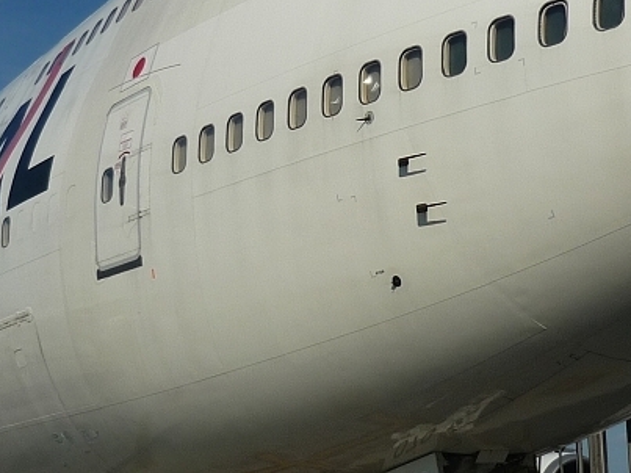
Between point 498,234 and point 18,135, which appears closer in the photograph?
point 498,234

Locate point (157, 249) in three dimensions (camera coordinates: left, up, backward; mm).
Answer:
(1073, -91, -9143)

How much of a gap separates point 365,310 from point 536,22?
74.3 inches

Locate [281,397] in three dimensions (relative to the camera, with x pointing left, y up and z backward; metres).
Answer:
(0.21, -1.00, -8.39)

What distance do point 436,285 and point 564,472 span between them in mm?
8285

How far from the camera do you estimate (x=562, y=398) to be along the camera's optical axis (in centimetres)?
792

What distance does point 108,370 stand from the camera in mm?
9758

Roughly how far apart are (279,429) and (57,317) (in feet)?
8.34

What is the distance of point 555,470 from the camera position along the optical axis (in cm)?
1435

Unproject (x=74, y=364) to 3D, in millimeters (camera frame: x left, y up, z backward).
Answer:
(1826, -966, -10204)

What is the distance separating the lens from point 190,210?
887 centimetres

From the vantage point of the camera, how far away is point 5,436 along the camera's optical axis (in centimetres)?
1174

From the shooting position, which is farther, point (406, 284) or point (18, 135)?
point (18, 135)

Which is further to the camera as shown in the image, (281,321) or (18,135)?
(18,135)

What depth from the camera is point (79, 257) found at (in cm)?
1012

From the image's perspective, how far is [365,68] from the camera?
7.75 meters

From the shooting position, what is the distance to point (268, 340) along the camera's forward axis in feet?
27.2

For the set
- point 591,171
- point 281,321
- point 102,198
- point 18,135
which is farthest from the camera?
point 18,135

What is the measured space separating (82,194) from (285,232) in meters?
2.73

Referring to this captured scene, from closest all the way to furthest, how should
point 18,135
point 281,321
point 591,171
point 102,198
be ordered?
point 591,171 → point 281,321 → point 102,198 → point 18,135

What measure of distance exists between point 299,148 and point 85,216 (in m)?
2.67

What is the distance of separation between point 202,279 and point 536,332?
2417 millimetres

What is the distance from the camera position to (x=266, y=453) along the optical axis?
903 cm
